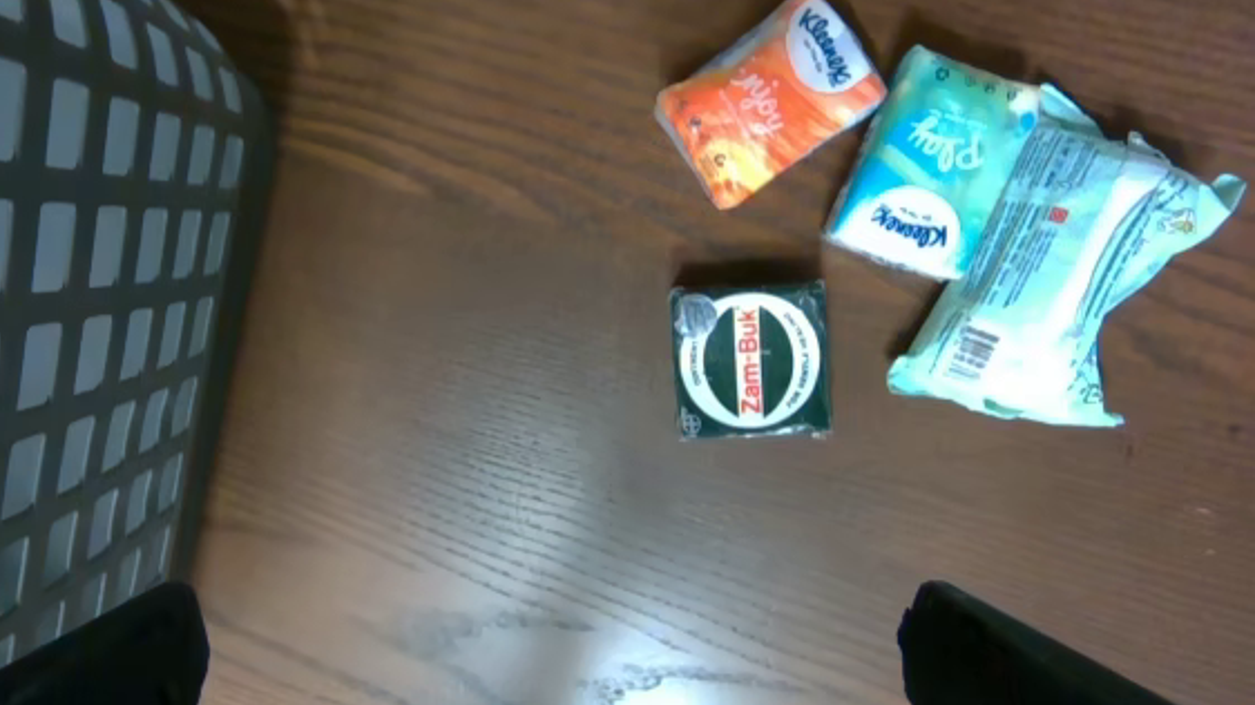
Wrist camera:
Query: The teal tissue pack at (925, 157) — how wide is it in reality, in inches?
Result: approximately 2.0 in
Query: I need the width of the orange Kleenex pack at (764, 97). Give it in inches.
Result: approximately 2.0 in
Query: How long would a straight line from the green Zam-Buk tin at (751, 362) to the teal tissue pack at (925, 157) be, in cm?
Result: approximately 9.9 cm
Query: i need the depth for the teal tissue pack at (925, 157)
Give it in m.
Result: approximately 0.267 m
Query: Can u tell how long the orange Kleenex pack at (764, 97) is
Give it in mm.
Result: approximately 75 mm
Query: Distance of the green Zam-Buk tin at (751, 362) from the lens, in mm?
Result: approximately 295 mm
